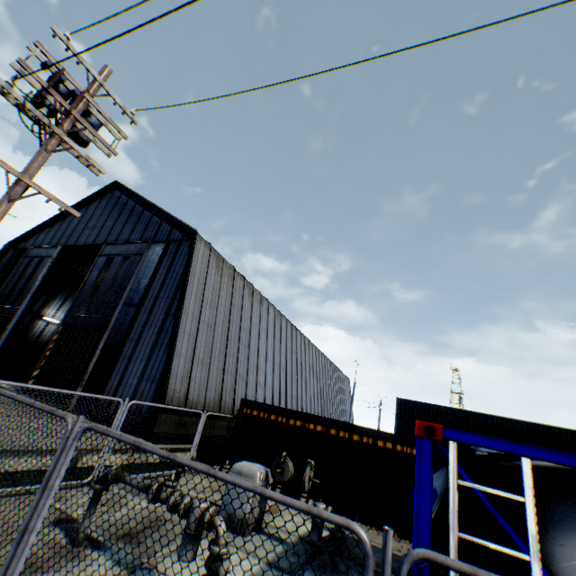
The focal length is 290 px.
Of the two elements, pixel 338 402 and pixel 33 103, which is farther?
pixel 338 402

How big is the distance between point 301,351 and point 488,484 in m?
29.6

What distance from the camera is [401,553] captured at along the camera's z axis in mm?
7992

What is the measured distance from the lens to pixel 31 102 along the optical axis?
6590 mm

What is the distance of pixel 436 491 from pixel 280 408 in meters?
9.92

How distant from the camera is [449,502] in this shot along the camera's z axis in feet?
7.59

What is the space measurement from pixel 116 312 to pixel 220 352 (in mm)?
6472

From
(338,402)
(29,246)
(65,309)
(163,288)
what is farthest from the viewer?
(338,402)

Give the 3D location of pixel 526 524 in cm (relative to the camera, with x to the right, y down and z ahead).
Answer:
(176, 174, 213)

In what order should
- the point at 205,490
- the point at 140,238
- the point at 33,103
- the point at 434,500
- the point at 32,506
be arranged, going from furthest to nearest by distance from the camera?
1. the point at 140,238
2. the point at 205,490
3. the point at 33,103
4. the point at 32,506
5. the point at 434,500

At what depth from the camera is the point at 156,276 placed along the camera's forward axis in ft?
57.0

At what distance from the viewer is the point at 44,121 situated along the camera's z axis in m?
6.26

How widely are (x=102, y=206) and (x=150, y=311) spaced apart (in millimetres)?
13770

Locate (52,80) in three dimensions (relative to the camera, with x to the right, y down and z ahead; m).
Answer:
(-5.24, -4.62, 6.41)

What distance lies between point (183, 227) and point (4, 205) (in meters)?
13.1

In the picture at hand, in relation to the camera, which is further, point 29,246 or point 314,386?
point 314,386

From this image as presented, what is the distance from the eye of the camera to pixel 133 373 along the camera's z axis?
48.0 feet

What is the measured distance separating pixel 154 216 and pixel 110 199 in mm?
6915

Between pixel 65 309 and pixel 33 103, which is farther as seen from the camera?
pixel 65 309

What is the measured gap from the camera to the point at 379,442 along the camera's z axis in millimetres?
10609

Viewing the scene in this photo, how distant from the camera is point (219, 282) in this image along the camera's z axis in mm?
18609

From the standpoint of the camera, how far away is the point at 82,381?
15367 mm

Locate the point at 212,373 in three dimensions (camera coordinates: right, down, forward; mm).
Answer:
(-4273, 4836, 16375)
